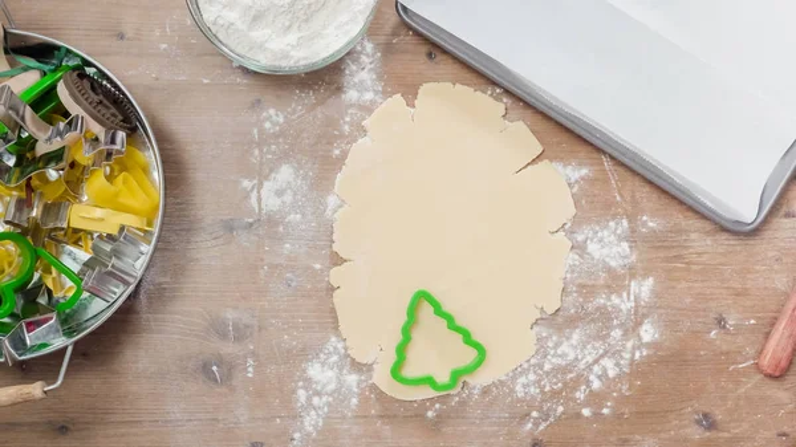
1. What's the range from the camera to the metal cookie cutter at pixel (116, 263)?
1039 millimetres
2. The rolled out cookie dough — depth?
1099 millimetres
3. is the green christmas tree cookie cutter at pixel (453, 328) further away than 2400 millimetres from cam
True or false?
false
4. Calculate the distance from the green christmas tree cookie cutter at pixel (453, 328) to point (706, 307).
228 millimetres
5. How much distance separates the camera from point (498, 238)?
1097 millimetres
